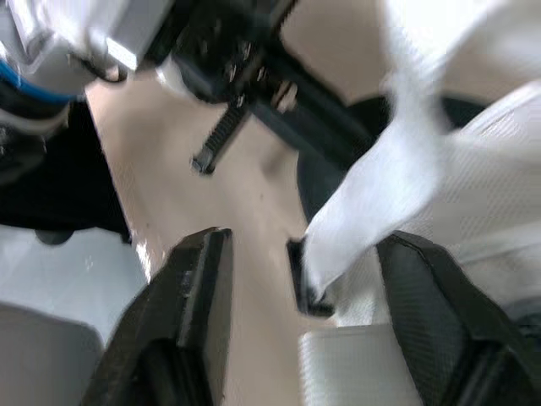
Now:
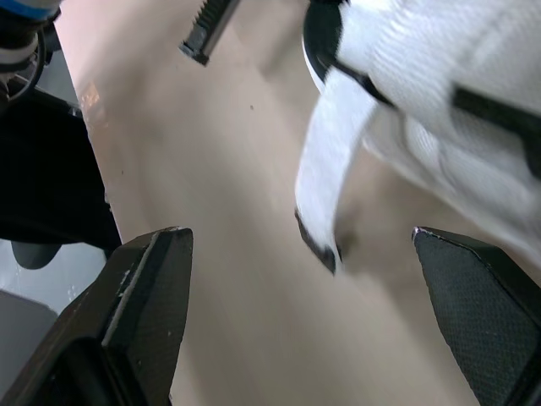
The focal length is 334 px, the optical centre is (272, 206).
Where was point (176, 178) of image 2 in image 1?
hidden
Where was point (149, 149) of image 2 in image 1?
[169, 207]
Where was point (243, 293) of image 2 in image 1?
[251, 355]
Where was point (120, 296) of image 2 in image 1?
on the gripper
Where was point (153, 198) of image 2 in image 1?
hidden
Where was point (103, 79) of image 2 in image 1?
[123, 124]
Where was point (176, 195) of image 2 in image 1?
hidden
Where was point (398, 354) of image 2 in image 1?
out of view
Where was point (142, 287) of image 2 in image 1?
on the gripper
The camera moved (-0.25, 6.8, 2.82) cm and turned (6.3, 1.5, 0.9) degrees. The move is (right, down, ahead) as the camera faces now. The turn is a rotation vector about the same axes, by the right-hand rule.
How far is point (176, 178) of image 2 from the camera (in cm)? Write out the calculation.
Match in image 1: hidden, so can't triangulate
Depth ≈ 20.0 cm
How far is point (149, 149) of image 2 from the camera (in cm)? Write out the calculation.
Match in image 1: (169, 207)
Lens distortion: small
Corrected for the turn = (169, 207) rotated by (-6.3, -1.5, -0.9) degrees = (159, 246)
Disparity in y = 246 - 149 = 97 px
Pixels from centre = 246 - 206 = 40 px
Depth = (focal length × move down - pixels from centre × move ahead) / disparity = (334 × 6.8 - 40 × 2.82) / 97 = (2271.2 - 112.8) / 97 = 2158.4 / 97 = 22.3 cm
